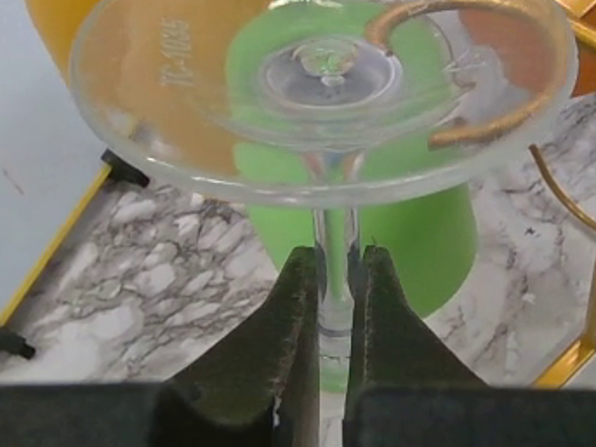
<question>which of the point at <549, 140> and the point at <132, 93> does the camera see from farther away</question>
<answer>the point at <549, 140></answer>
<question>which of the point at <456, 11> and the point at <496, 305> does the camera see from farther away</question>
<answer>the point at <496, 305></answer>
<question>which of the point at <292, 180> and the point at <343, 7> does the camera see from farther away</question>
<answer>the point at <343, 7></answer>
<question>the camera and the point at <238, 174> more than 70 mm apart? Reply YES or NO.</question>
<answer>YES</answer>
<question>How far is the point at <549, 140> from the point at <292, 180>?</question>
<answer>420 mm</answer>
